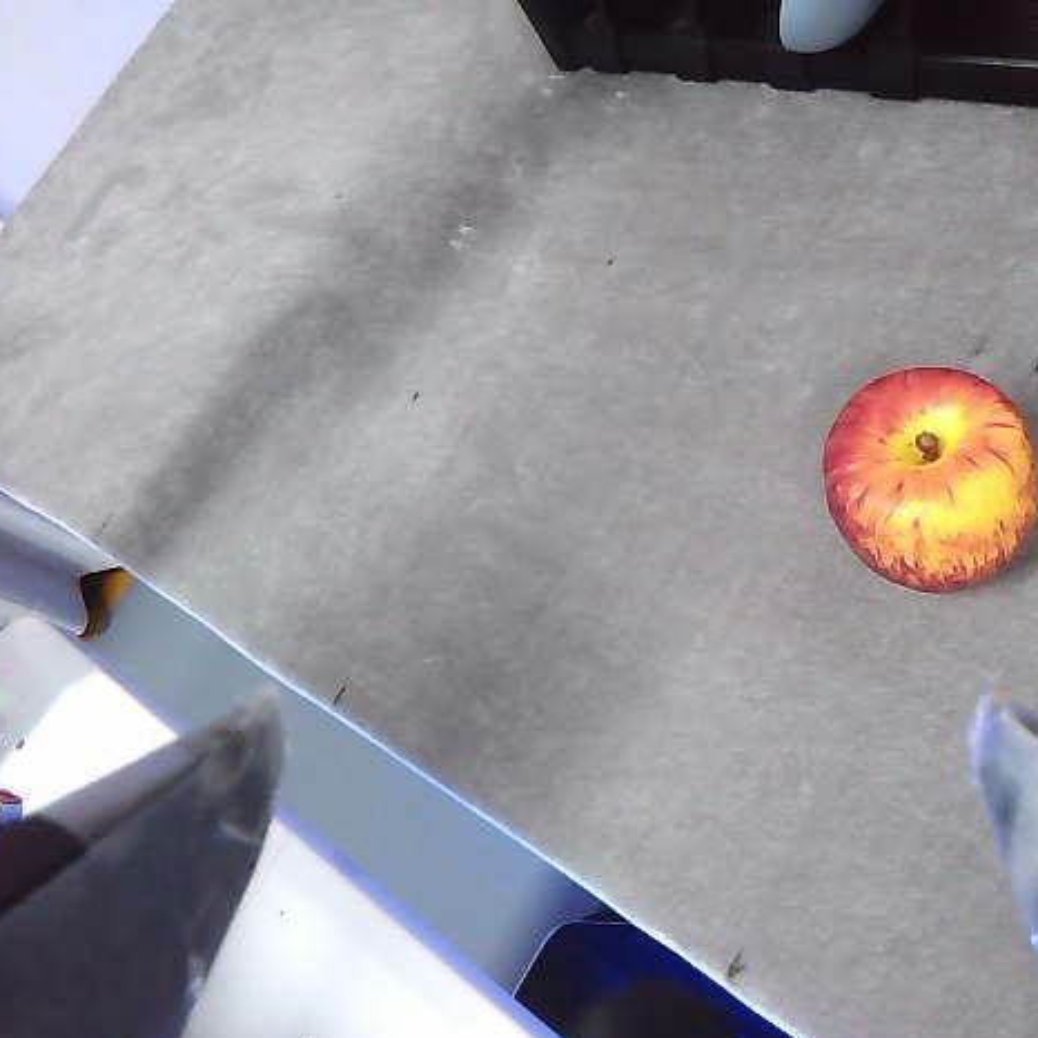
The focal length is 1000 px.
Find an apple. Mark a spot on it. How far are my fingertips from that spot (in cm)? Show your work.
Where the fingertips would meet: at (636, 725), depth ≈ 13.4 cm
Apple: at (934, 475), depth ≈ 31.8 cm
Ahead = object depth − fingertip depth = 31.8 − 13.4 = 18.4 cm
Right of the fingertips ≈ 9.4 cm
Down from the fingertips ≈ -4.4 cm
Total distance = √(ahead² + right² + down²) = √(18.4² + 9.4² + (-4.4)²) = 21.1 cm
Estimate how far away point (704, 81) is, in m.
0.528
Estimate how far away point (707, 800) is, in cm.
37.1
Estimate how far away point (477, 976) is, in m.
0.384
